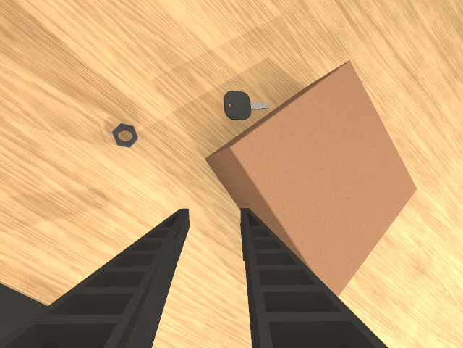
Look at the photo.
* **alignment offset from the gripper axis to the key:** right by 0.019 m / up by 0.065 m
* **the box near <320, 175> approach depth from the jaw tips:** 0.051 m
* **the nut depth:** 0.182 m
* **in-plane offset from the tool axis to the box:** right by 0.082 m / up by 0.012 m
* **the nut lateral side vs the fingertips:** left
* **Image-frame vertical shift to point the jaws at the nut:** up
* **gripper move toward pixel <74, 185>:** left by 0.105 m / up by 0.009 m / forward by 0.035 m
* **lateral move to align with pixel <266, 193>:** right by 0.035 m
